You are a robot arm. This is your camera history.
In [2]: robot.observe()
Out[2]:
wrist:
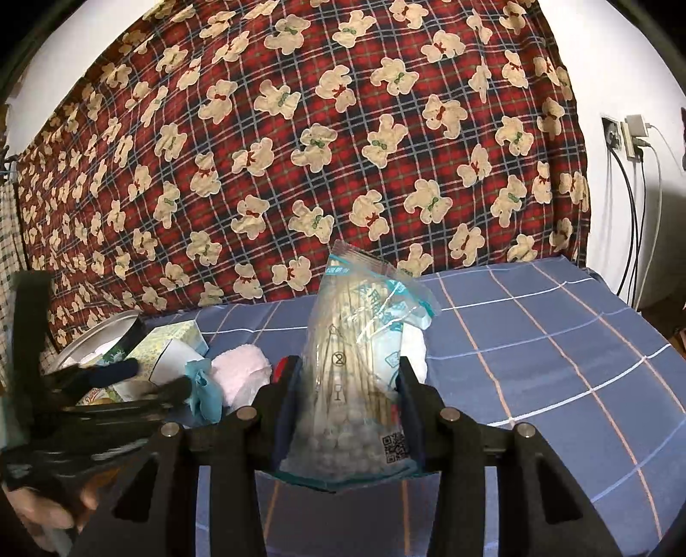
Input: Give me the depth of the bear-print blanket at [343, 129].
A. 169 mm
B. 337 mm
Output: B.
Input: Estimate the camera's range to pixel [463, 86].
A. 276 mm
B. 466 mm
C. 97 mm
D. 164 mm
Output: A.
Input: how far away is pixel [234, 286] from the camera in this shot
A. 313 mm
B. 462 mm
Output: B.
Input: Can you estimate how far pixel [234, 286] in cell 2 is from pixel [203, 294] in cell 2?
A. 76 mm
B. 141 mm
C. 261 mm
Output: A.
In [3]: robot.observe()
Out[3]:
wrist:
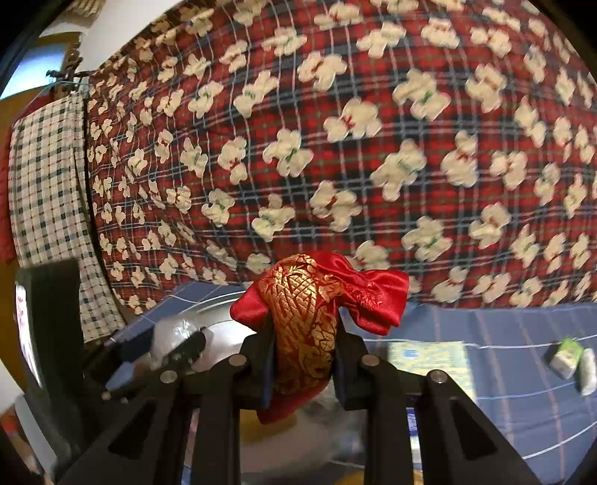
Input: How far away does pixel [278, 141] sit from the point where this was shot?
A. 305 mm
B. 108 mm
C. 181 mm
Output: A.
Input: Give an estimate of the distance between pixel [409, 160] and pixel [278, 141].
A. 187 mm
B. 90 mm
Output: A.
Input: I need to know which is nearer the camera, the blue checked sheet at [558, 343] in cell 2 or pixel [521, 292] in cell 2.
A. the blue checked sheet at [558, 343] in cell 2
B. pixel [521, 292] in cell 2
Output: A.
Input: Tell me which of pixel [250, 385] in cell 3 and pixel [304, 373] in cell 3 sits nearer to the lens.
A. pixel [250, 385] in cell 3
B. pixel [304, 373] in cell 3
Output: A.
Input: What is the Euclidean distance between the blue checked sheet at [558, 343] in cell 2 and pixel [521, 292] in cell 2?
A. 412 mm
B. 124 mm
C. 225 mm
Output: B.
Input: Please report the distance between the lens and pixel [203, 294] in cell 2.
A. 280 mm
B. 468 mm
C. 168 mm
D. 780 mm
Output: B.
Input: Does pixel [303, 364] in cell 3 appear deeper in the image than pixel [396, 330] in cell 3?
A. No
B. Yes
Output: A.
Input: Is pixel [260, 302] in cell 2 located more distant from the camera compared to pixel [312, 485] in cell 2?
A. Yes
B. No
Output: A.
